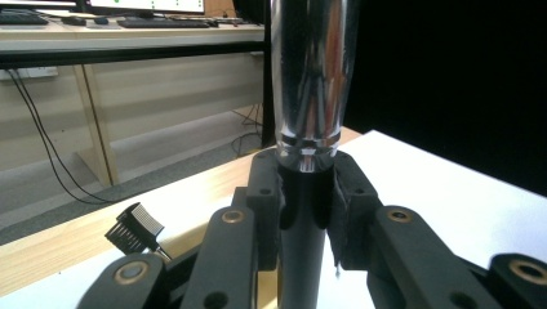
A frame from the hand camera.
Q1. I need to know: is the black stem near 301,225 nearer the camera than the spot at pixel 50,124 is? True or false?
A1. True

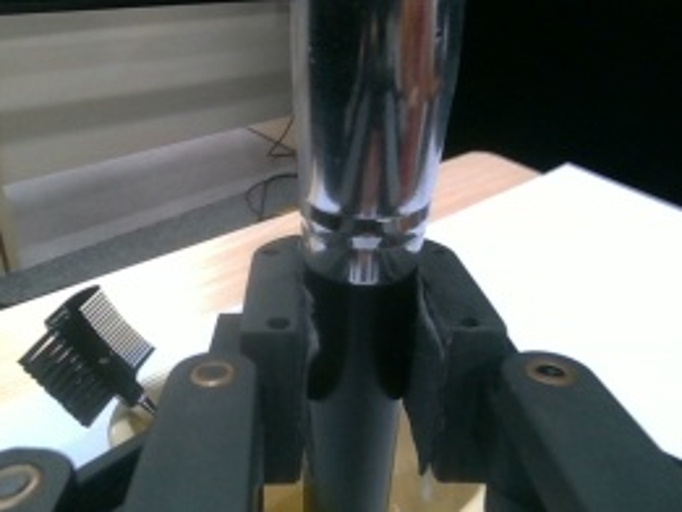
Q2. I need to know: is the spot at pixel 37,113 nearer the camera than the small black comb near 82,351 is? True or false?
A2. False

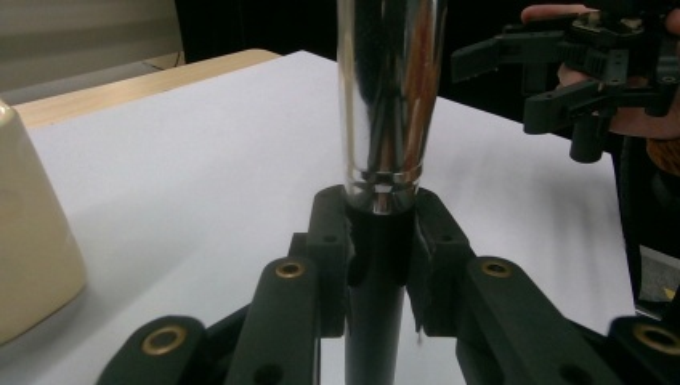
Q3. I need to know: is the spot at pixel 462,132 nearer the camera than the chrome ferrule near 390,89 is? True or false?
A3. False

